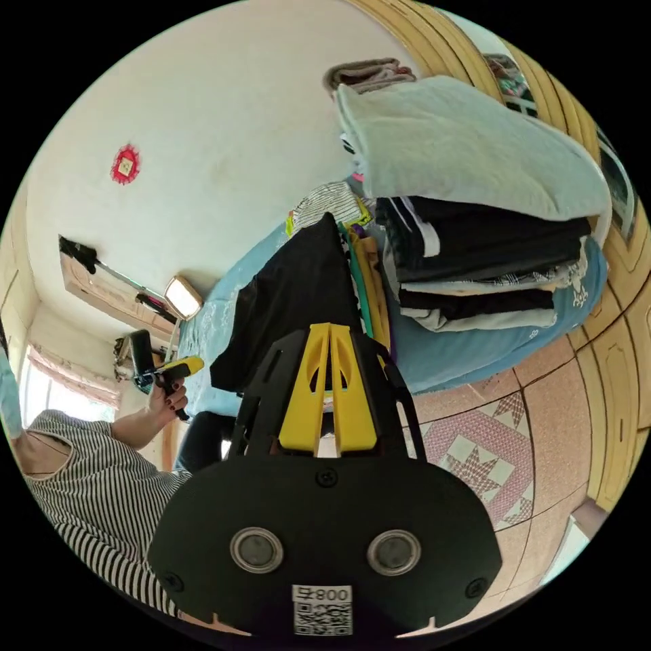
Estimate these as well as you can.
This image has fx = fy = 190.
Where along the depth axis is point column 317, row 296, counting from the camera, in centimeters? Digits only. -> 33.2
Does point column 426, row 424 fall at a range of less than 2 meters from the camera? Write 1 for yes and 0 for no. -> 1
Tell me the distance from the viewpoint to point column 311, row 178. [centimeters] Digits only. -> 85.6
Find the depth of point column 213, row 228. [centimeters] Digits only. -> 102.4
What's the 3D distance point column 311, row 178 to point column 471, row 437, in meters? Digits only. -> 1.526
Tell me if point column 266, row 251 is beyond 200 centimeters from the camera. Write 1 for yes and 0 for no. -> 0
